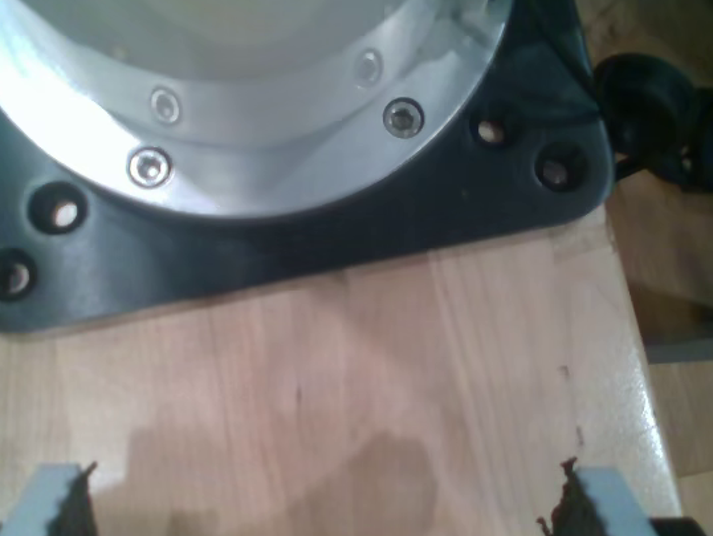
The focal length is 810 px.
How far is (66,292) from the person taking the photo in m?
0.17

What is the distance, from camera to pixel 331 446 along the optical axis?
176mm

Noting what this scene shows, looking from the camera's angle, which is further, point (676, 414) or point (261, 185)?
point (676, 414)

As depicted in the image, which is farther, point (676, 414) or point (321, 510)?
point (676, 414)

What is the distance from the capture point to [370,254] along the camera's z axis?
178 mm

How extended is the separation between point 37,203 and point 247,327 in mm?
53

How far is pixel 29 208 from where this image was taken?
0.18 m

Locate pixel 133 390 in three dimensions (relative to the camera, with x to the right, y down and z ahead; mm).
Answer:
(-49, 27, 176)

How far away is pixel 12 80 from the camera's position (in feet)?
0.55

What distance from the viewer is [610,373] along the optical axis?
0.595 feet

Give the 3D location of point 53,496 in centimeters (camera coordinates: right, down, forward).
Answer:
(-4.7, 3.5, 12.5)

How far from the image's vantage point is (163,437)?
0.17 metres

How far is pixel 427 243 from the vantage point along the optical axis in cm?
17.8

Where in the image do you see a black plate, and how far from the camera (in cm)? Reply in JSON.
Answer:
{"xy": [251, 230], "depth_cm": 17.7}

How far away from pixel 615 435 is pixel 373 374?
55 millimetres

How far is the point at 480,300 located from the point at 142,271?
0.246 feet
